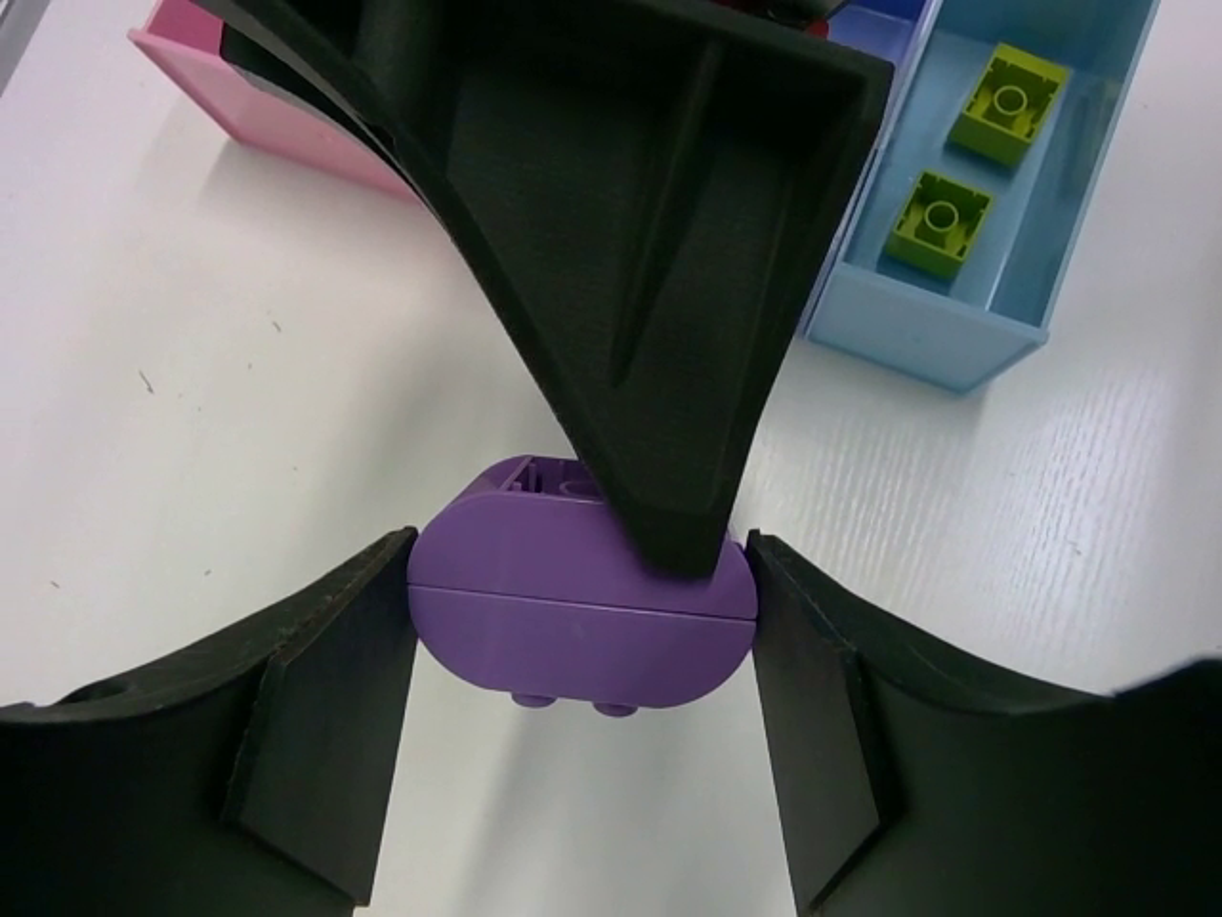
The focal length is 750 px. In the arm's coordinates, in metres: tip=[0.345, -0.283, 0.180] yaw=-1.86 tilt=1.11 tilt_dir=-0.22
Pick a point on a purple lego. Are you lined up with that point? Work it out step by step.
Purple lego: at (537, 602)
Spot straight below the gripper: (584, 552)
Error right in the image: about -0.005 m
Error up in the image: about -0.011 m
Image right, in the arm's axes = (cos(yaw), sin(yaw)) = (cos(-1.86), sin(-1.86)) = (-0.285, -0.958)
Image up, in the arm's axes = (-sin(yaw), cos(yaw)) = (0.958, -0.285)
Move = error right * image right + error up * image up = -0.005 * (-0.285, -0.958) + (-0.011) * (0.958, -0.285) = (-0.009, 0.008) m
New position = tip + move = (0.345, -0.283) + (-0.009, 0.008) = (0.336, -0.275) m
Length of the move = sqrt((-0.009)^2 + 0.008^2) = 0.012 m
Lined up (within 0.02 m)? 0.012 < 0.02, so yes
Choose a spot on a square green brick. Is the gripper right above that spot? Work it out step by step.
Square green brick: at (936, 234)
Spot straight below the gripper: (584, 552)
Error right in the image: about 0.121 m
Error up in the image: about 0.143 m
Image right, in the arm's axes = (cos(yaw), sin(yaw)) = (cos(-1.86), sin(-1.86)) = (-0.285, -0.958)
Image up, in the arm's axes = (-sin(yaw), cos(yaw)) = (0.958, -0.285)
Move = error right * image right + error up * image up = 0.121 * (-0.285, -0.958) + 0.143 * (0.958, -0.285) = (0.103, -0.157) m
New position = tip + move = (0.345, -0.283) + (0.103, -0.157) = (0.448, -0.440) m
Length of the move = sqrt(0.103^2 + (-0.157)^2) = 0.188 m
Lined up (within 0.02 m)? 0.188 >= 0.02, so no
